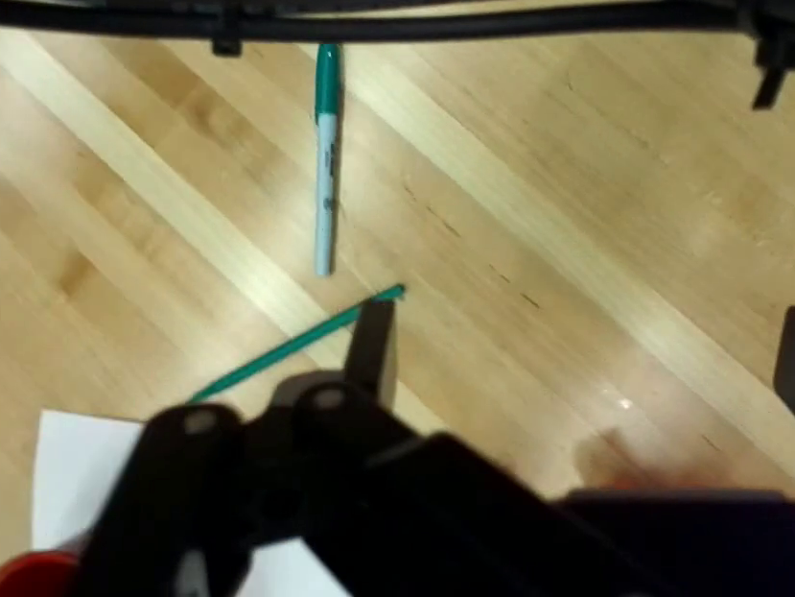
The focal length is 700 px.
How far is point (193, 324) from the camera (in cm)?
42.7
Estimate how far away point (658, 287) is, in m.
0.38
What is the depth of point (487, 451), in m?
0.40
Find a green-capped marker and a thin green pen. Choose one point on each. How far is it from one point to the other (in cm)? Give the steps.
Green-capped marker: at (328, 165), depth ~ 40.3 cm
Thin green pen: at (289, 349), depth ~ 41.0 cm
Difference in the image plane ~ 10.9 cm
Depth difference = 41.0 - 40.3 = 0.7 cm
Total distance = sqrt(difference in the image plane**2 + depth difference**2) = sqrt(10.9**2 + 0.7**2) = 10.9 cm
